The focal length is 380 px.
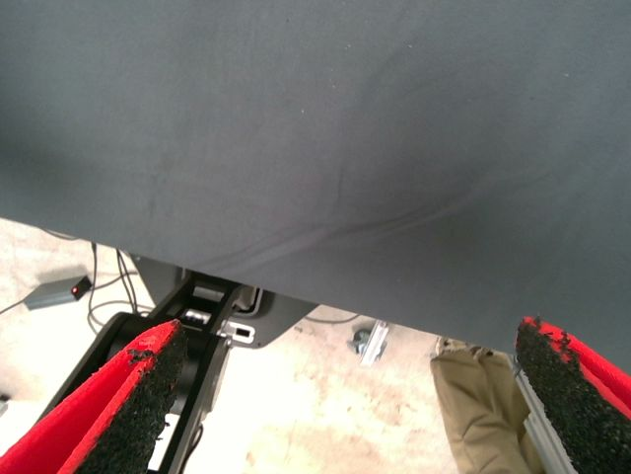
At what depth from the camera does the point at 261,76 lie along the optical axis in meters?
0.21

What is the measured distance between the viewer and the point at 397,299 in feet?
0.92

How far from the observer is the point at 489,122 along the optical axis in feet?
0.72

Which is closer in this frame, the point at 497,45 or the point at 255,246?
the point at 497,45

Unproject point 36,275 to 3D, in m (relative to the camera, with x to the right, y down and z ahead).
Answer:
(-1.017, 0.156, 1.337)

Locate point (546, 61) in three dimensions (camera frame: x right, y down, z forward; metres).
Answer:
(0.121, -0.091, 0.202)

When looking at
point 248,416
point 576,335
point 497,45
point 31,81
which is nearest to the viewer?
point 497,45

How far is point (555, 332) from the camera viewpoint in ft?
0.28

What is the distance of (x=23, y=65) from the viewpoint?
0.724 ft

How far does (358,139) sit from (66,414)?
0.646 ft

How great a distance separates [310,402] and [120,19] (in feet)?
5.12

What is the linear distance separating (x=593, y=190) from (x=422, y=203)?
0.342ft

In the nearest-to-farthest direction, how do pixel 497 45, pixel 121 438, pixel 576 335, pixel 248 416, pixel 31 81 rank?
1. pixel 121 438
2. pixel 497 45
3. pixel 31 81
4. pixel 576 335
5. pixel 248 416

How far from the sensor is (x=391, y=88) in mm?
213

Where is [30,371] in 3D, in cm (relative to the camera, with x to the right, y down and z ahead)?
(-114.1, 54.9, 146.7)

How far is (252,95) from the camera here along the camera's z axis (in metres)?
0.22

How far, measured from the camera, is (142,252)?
27.7 cm

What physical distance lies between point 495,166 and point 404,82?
76 mm

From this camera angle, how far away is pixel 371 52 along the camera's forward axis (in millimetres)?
206

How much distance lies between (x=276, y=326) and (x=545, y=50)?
0.91 metres

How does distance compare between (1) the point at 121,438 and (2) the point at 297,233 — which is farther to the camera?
(2) the point at 297,233

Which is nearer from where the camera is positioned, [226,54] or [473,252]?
[226,54]

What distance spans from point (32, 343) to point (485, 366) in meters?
1.65
